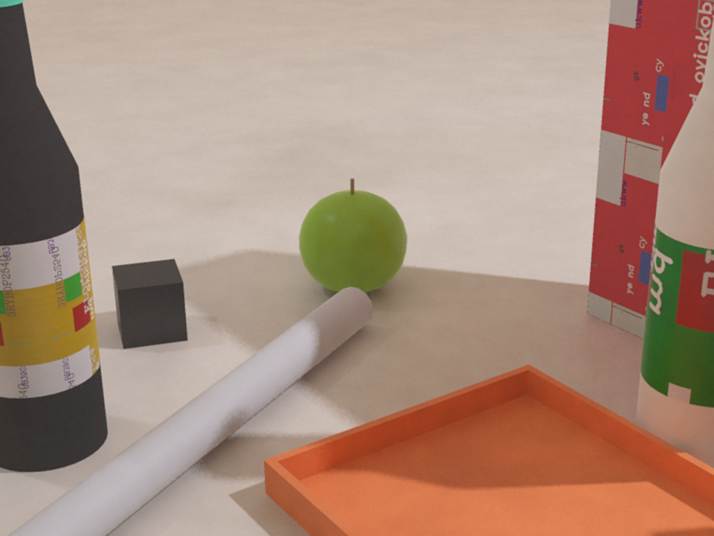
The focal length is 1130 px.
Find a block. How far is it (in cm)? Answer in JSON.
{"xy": [149, 303], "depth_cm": 64.4}
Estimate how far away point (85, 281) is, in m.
0.52
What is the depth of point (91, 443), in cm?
54.4
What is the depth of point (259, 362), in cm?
57.9
